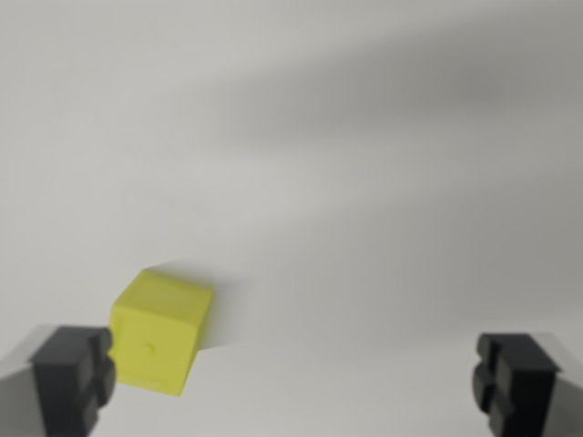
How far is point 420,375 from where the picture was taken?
35.2 cm
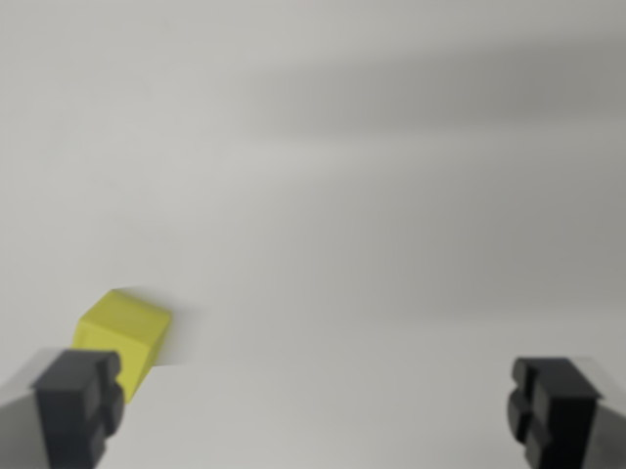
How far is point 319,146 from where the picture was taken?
37.2 cm
